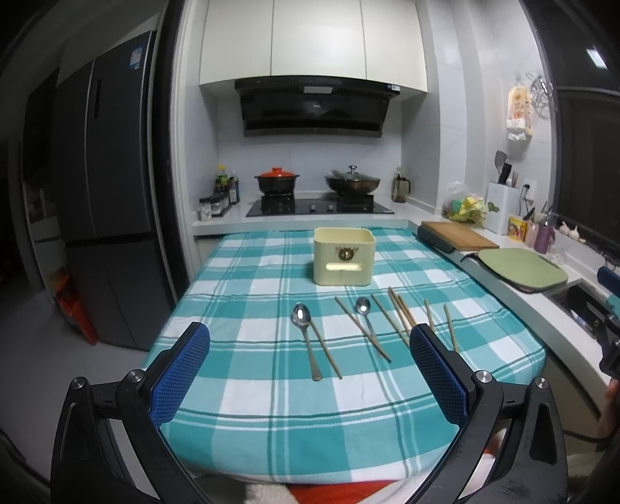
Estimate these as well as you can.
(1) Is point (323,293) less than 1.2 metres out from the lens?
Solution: yes
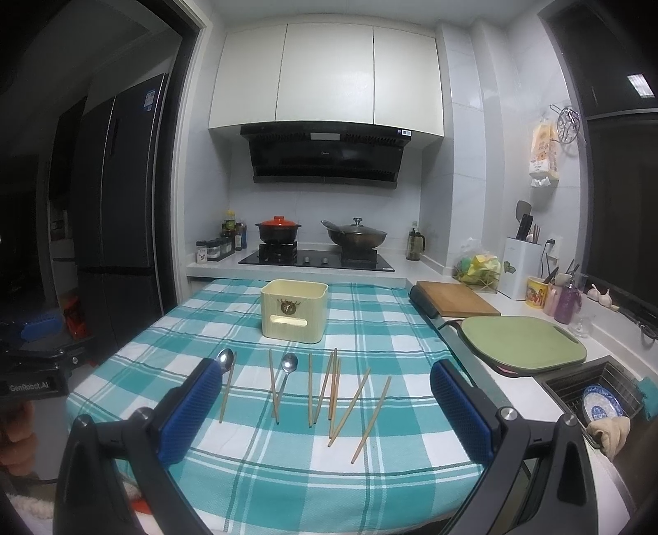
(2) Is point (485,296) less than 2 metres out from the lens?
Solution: yes
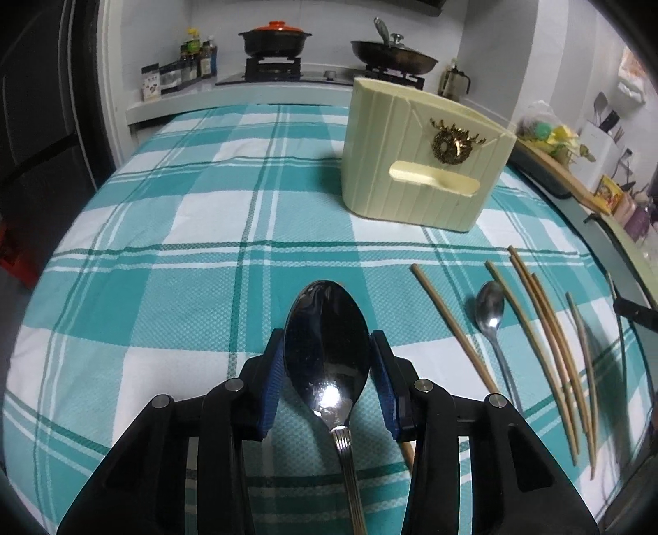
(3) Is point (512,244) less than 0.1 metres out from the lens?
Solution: no
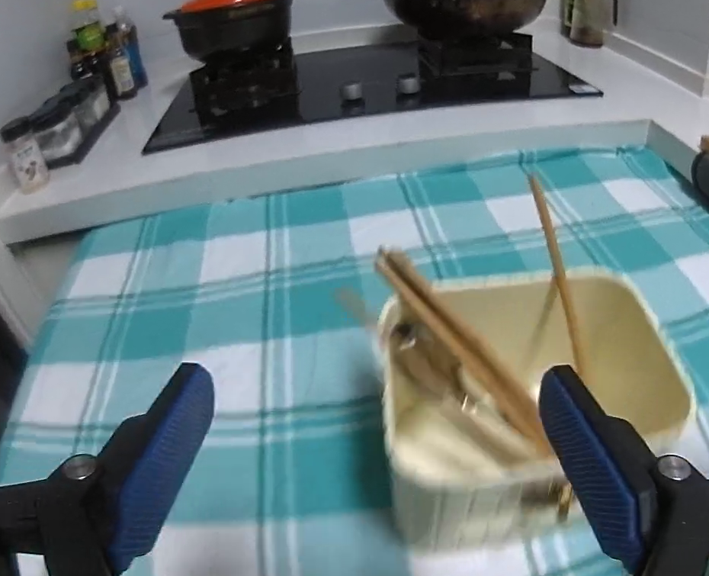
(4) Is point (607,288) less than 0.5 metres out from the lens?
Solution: yes
